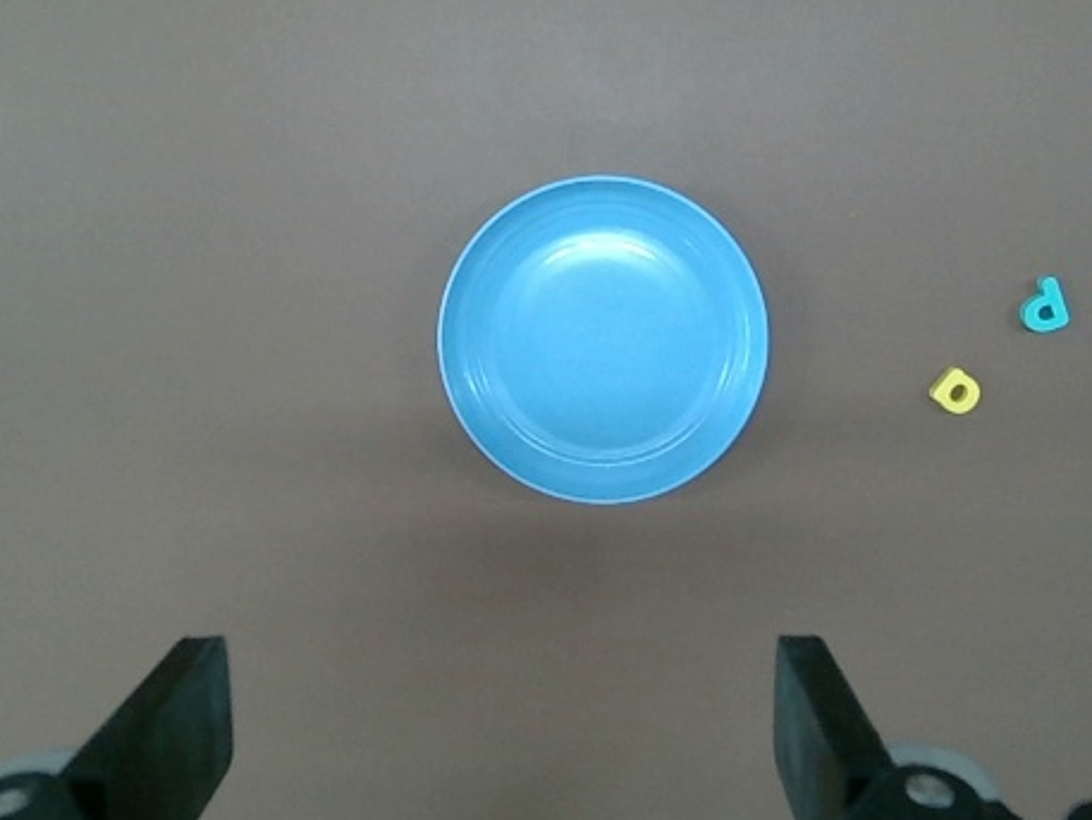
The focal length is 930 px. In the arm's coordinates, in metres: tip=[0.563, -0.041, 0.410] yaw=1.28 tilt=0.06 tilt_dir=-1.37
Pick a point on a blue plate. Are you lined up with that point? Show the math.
Blue plate: pixel (600, 309)
Going straight down, the gripper lands at: (584, 330)
Gap right in the picture ≈ 0.011 m
Gap up in the picture ≈ 0.013 m
Picture right, in the arm's axes = (cos(yaw), sin(yaw)) = (cos(1.28), sin(1.28)) = (0.287, 0.958)
Picture up, in the arm's axes = (-sin(yaw), cos(yaw)) = (-0.958, 0.287)
Move = gap right * picture right + gap up * picture up = 0.011 * (0.287, 0.958) + 0.013 * (-0.958, 0.287) = (-0.009, 0.014) m
Goal = tip + move = (0.563, -0.041) + (-0.009, 0.014) = (0.554, -0.027) m
Length of the move = sqrt((-0.009)^2 + 0.014^2) = 0.017 m
Lined up (within 0.02 m)? 0.017 < 0.02, so yes
